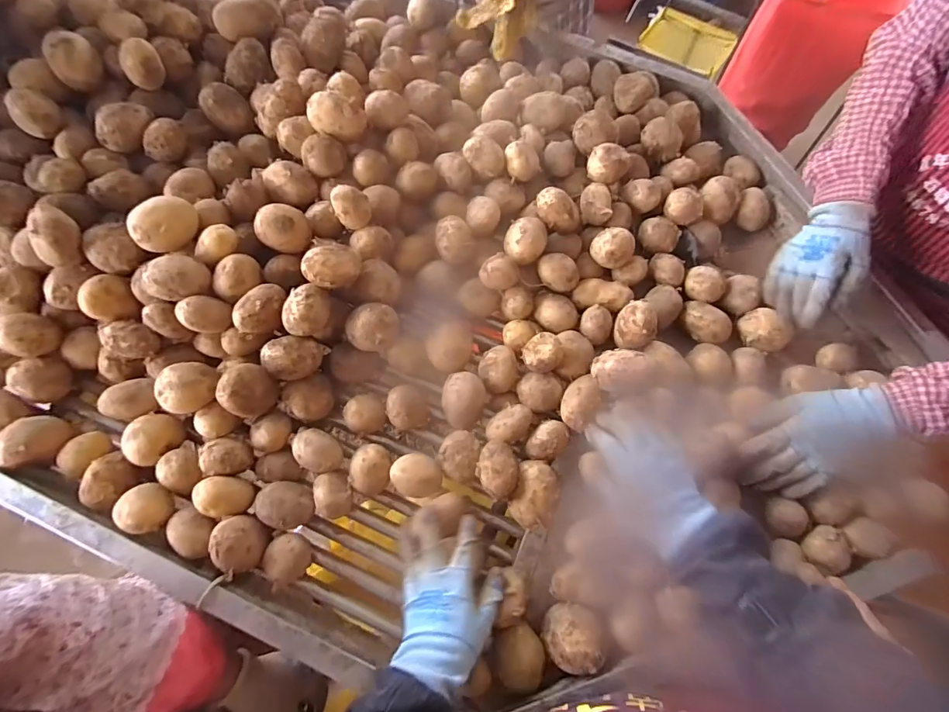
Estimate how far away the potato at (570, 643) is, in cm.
48.8
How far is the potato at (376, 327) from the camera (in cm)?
56.4
